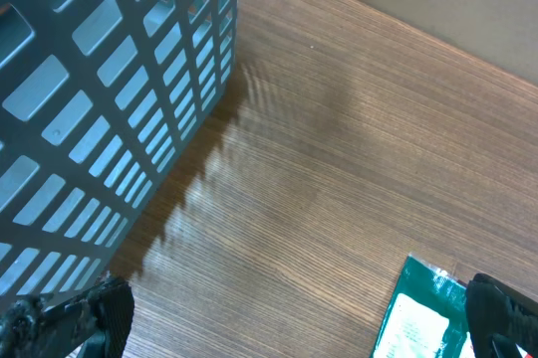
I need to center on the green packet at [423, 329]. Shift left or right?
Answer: right
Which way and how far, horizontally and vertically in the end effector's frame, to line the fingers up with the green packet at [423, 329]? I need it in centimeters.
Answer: right by 11.4, then down by 18.7
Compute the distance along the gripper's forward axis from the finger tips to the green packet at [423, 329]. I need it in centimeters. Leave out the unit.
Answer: 13.8
